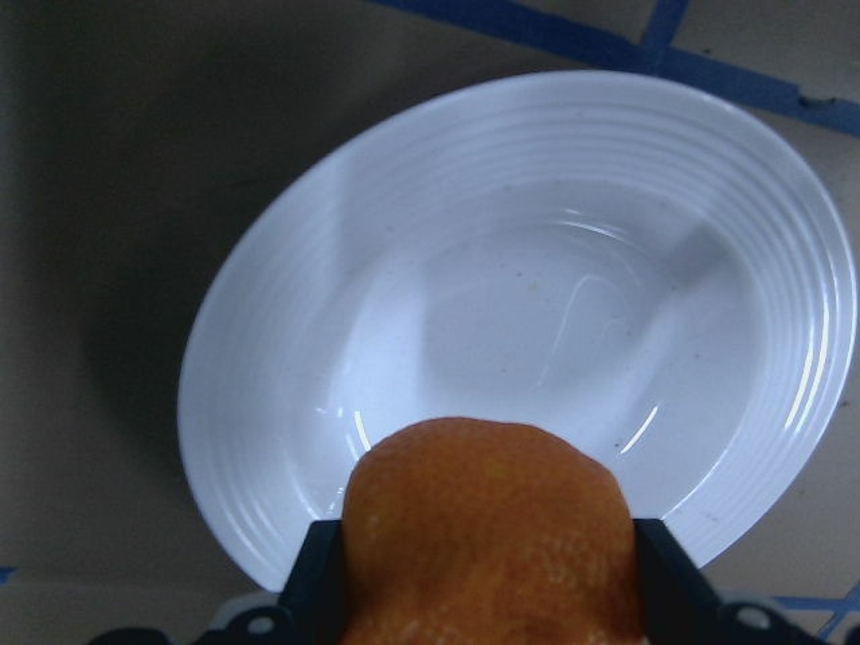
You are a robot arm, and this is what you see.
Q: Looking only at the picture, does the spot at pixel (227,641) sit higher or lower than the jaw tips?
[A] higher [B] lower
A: B
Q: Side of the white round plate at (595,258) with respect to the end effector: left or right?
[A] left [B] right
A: B
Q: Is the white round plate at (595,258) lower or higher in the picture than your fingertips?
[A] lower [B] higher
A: B
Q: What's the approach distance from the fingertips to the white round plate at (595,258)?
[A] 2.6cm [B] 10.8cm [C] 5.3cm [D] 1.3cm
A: C
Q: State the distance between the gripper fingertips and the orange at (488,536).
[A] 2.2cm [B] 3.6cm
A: A
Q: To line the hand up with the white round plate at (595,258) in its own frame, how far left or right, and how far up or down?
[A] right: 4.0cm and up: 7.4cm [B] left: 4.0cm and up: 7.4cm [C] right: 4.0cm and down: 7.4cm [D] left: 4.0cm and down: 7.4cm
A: A
